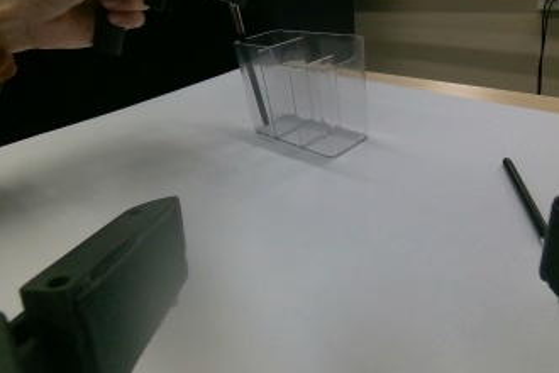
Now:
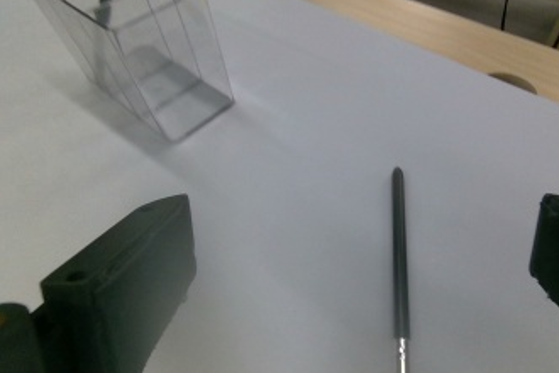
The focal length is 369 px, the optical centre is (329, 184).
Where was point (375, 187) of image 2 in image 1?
[493, 173]
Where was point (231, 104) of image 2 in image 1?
[365, 138]
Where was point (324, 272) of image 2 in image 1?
[471, 216]
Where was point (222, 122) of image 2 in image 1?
[363, 147]
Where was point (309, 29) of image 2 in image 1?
[409, 99]
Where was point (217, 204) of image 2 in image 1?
[376, 186]
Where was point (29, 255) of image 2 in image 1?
[246, 217]
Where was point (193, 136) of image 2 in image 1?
[344, 155]
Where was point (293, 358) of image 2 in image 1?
[466, 259]
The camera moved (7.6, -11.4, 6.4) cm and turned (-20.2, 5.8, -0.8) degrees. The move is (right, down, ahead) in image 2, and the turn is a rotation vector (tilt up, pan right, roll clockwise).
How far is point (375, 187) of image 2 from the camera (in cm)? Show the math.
Match in image 1: (493, 173)
Lens distortion: small
Corrected for the turn = (493, 173) rotated by (20.2, -5.8, 0.8) degrees = (461, 41)
Disparity in y = 41 - 187 = -146 px
Pixels from centre = 41 - 184 = -143 px
Depth = (focal length * move down - pixels from centre * move ahead) / disparity = (369 * (-11.4) - (-143) * 6.4) / (-146) = (-4206.6 - (-915.2)) / (-146) = -3291.4 / (-146) = 22.5 cm
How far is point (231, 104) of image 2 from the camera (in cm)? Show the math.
Match in image 1: (365, 138)
Lens distortion: small
Corrected for the turn = (365, 138) rotated by (20.2, -5.8, 0.8) degrees = (331, -6)
Disparity in y = -6 - 104 = -110 px
Pixels from centre = -6 - 184 = -190 px
Depth = (focal length * move down - pixels from centre * move ahead) / disparity = (369 * (-11.4) - (-190) * 6.4) / (-110) = (-4206.6 - (-1216)) / (-110) = -2990.6 / (-110) = 27.2 cm
